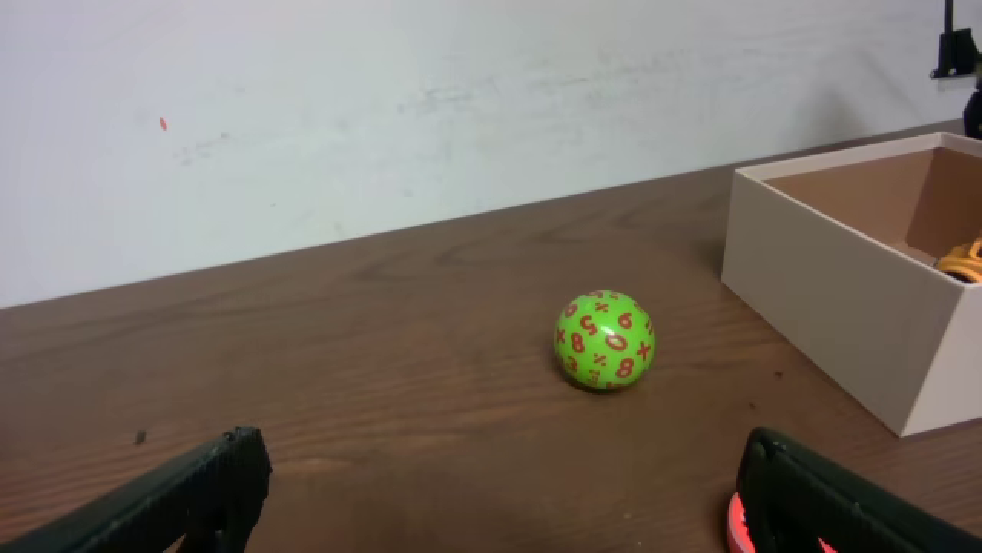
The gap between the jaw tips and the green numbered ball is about 8.8 inches.
